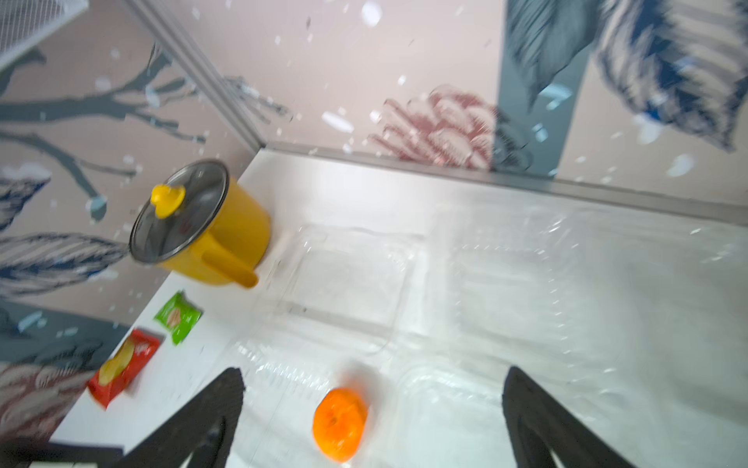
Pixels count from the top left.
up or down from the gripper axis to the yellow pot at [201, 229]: Down.
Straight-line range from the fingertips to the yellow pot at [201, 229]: 0.343 metres.
